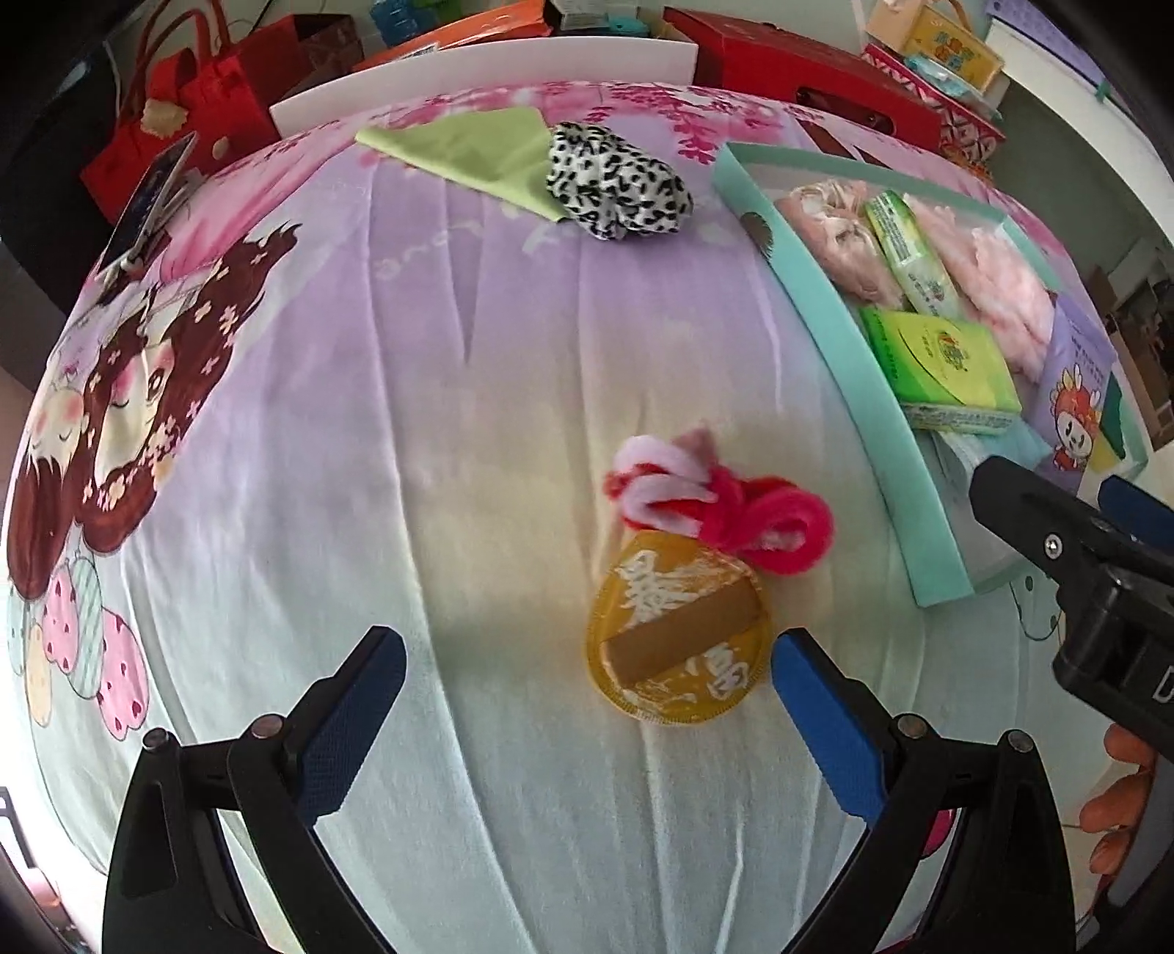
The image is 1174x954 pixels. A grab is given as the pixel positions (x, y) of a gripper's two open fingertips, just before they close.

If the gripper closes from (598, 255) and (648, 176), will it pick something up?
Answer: Yes

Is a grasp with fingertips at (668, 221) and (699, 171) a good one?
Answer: No

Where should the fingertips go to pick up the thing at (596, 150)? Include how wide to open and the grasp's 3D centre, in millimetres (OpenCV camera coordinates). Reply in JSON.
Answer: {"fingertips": [[523, 208], [717, 214]], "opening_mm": 82, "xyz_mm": [16, -124, 158]}

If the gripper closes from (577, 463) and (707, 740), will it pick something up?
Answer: Yes

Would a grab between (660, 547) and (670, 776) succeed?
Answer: No

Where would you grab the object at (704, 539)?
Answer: [[599, 448], [766, 708]]

